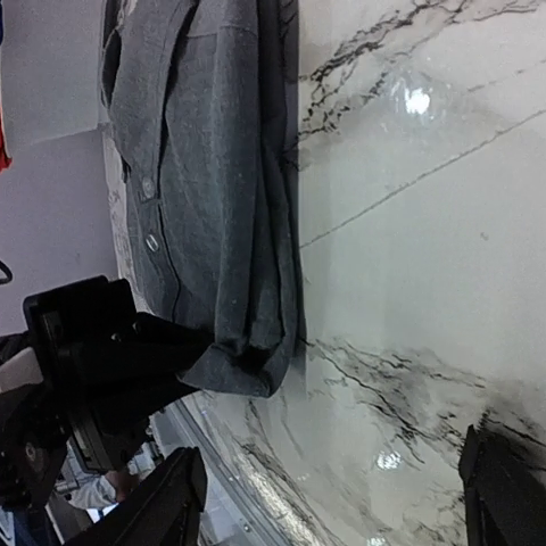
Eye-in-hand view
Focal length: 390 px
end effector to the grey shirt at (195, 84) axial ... 10.0 centimetres
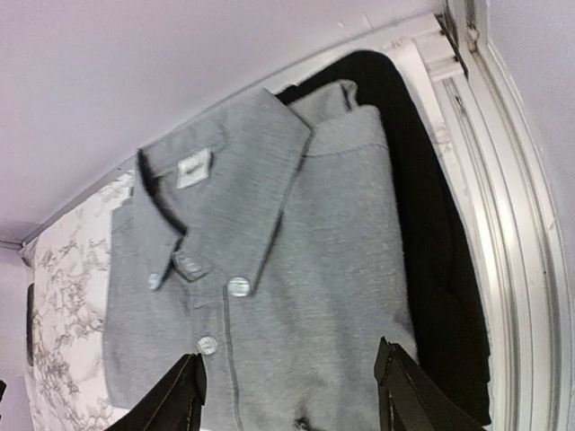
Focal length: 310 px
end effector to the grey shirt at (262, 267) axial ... 7.9 centimetres
